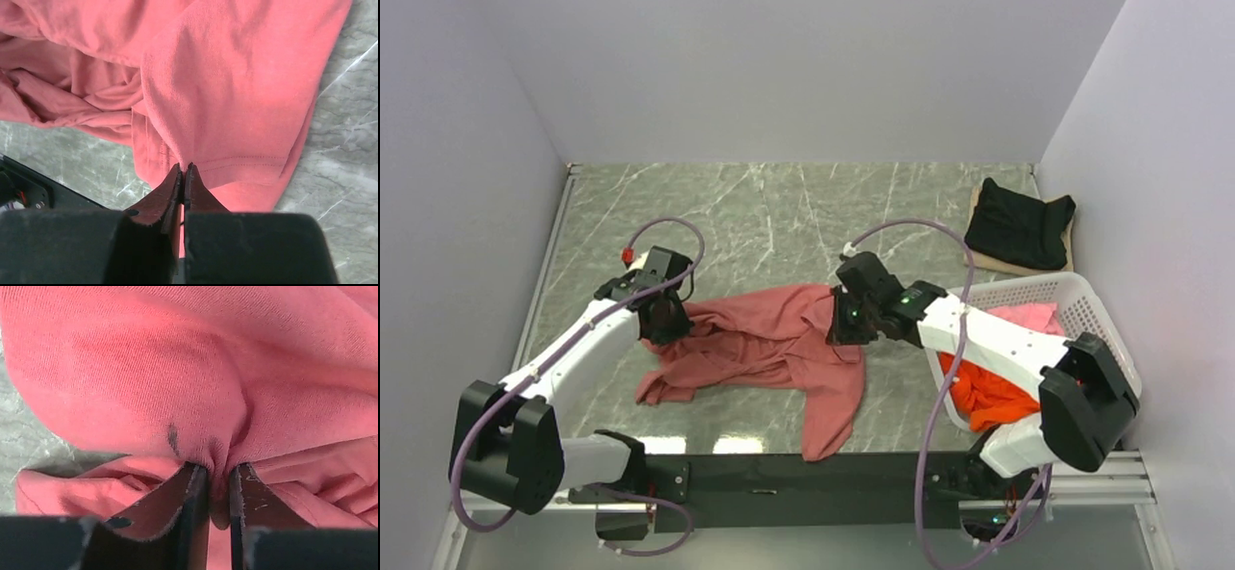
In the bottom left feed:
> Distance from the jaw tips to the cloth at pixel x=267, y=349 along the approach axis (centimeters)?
3.1
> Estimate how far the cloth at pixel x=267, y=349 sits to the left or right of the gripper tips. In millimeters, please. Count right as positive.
18
